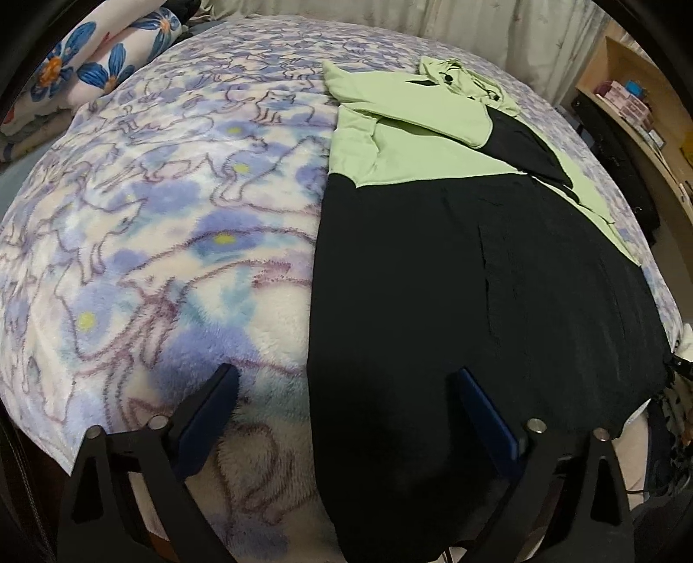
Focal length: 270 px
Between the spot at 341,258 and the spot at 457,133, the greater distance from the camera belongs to the spot at 457,133.
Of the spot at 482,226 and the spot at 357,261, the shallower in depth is the spot at 357,261.
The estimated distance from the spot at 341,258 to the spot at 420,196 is 94 mm.
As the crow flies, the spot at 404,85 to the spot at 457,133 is 173 mm.
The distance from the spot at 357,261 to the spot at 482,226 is 115 mm.
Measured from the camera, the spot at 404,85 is 333 mm away.
